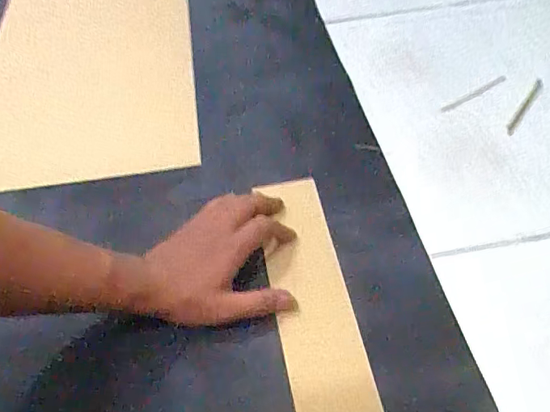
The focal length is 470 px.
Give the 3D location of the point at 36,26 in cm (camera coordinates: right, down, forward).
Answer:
(-17.2, -13.0, 34.0)

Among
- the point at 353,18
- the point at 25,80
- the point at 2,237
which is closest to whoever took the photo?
the point at 2,237

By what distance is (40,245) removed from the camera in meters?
0.330

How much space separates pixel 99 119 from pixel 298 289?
0.242m

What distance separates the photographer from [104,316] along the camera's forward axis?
1.156 feet

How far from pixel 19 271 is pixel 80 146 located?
0.179 m

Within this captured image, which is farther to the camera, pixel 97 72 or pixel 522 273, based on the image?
pixel 522 273

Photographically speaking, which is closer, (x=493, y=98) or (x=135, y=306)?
(x=135, y=306)

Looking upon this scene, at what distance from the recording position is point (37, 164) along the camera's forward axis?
1.593 ft

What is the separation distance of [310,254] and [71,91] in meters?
0.262

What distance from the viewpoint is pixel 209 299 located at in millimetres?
389

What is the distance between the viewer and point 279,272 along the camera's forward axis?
0.438 metres

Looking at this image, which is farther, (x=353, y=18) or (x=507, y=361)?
(x=353, y=18)

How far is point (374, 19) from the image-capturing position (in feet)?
2.245

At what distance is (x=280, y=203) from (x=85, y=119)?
203 millimetres

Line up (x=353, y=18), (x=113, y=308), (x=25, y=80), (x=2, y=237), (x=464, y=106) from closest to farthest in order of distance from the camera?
(x=2, y=237), (x=113, y=308), (x=25, y=80), (x=464, y=106), (x=353, y=18)

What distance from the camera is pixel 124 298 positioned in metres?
0.362

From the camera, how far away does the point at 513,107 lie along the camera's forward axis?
561mm

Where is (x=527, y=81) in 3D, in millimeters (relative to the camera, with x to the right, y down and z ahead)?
(305, -150, 584)

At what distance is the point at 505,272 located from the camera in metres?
0.440

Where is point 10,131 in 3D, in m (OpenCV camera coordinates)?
(-0.254, -0.072, 0.450)

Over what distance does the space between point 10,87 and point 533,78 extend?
574mm

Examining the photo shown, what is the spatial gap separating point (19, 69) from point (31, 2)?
0.277 ft
